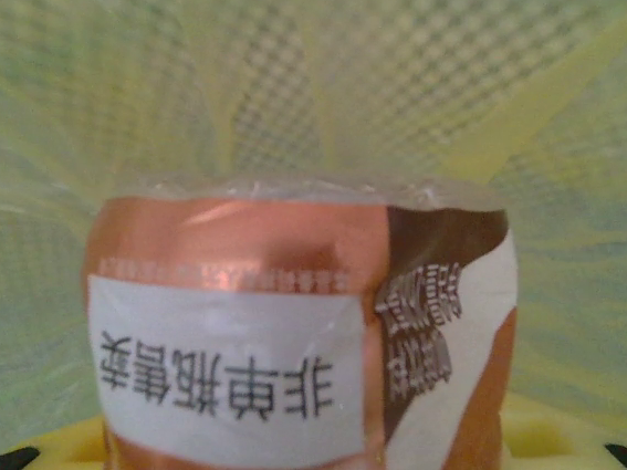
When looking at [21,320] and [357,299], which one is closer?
[357,299]

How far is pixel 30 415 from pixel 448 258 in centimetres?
13.9

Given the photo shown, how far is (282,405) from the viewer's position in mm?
52

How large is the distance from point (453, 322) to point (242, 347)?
3.0 centimetres

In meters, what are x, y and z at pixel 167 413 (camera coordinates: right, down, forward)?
(-0.018, 0.022, 0.053)

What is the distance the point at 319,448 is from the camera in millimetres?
52

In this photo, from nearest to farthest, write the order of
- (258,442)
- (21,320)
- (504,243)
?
(258,442) → (504,243) → (21,320)

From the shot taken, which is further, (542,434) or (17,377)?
(17,377)

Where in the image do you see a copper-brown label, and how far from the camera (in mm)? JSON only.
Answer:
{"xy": [296, 355], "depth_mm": 53}

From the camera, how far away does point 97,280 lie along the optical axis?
0.060m

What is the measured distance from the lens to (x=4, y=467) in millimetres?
60

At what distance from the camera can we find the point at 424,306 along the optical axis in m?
0.060

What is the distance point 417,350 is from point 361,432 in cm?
1.3

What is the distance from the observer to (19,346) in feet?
0.379

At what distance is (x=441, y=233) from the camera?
64mm

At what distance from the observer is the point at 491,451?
60 millimetres

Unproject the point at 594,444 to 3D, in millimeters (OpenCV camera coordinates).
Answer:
(40, 30, 62)
